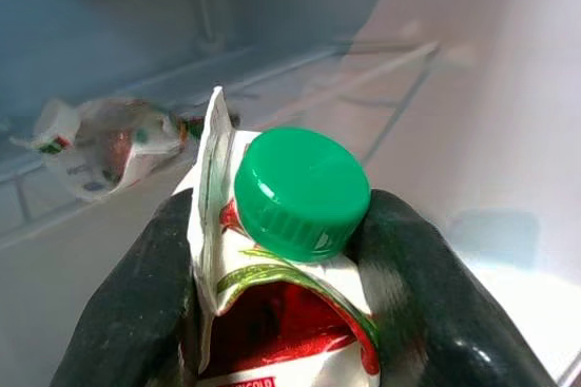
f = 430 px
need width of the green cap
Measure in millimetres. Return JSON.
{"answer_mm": 24}

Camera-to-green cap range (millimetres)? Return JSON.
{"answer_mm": 76}

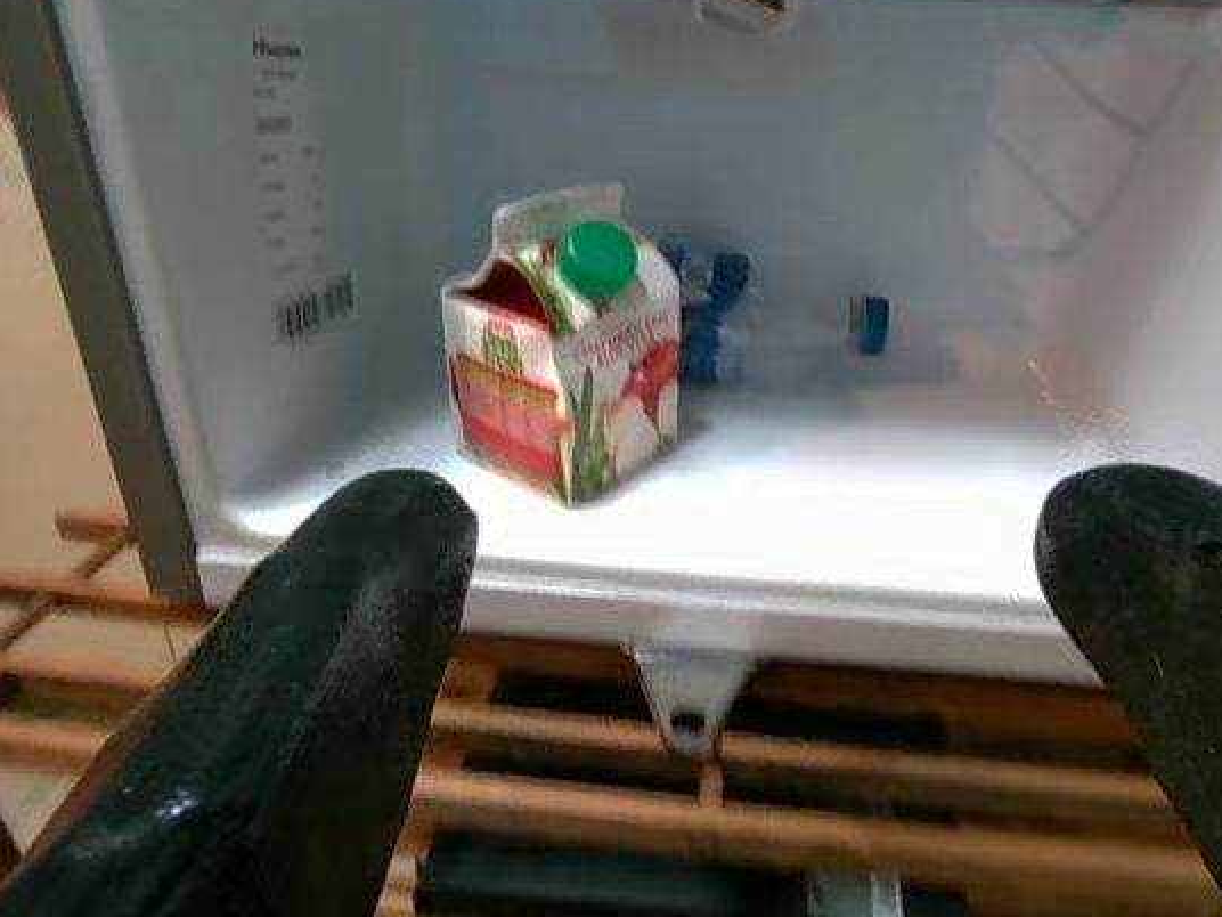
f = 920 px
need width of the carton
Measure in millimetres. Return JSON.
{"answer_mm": 92}

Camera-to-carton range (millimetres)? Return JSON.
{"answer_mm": 335}

